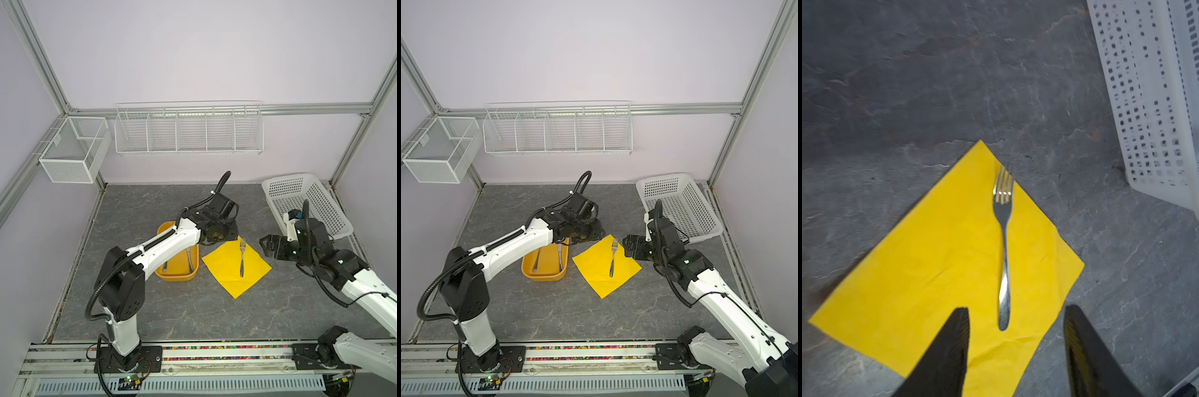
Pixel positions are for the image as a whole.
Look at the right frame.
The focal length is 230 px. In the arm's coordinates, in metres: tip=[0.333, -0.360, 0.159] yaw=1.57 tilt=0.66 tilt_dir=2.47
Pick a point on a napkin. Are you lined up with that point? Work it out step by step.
Napkin: at (929, 265)
Where the gripper would land, going straight down: (946, 251)
Error right in the image ≈ -0.016 m
Error up in the image ≈ -0.011 m
Image right, in the arm's axes = (cos(yaw), sin(yaw)) = (cos(1.57), sin(1.57)) = (0.001, 1.000)
Image up, in the arm's axes = (-sin(yaw), cos(yaw)) = (-1.000, 0.001)
Move = error right × image right + error up × image up = -0.016 × (0.001, 1.000) + (-0.011) × (-1.000, 0.001) = (0.011, -0.016) m
Goal = tip + move = (0.333, -0.360) + (0.011, -0.016) = (0.344, -0.376) m
Distance to move = √(0.011² + (-0.016)²) = 0.019 m
Lined up (within 0.02 m)? 0.019 < 0.02, so yes
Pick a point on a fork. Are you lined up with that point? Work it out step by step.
Fork: at (1005, 244)
Where the gripper would land, going straight down: (946, 251)
Error right in the image ≈ 0.061 m
Error up in the image ≈ 0.002 m
Image right, in the arm's axes = (cos(yaw), sin(yaw)) = (cos(1.57), sin(1.57)) = (0.001, 1.000)
Image up, in the arm's axes = (-sin(yaw), cos(yaw)) = (-1.000, 0.001)
Move = error right × image right + error up × image up = 0.061 × (0.001, 1.000) + 0.002 × (-1.000, 0.001) = (-0.002, 0.061) m
Goal = tip + move = (0.333, -0.360) + (-0.002, 0.061) = (0.331, -0.299) m
Distance to move = √((-0.002)² + 0.061²) = 0.061 m
Lined up (within 0.02 m)? 0.061 ≥ 0.02, so no
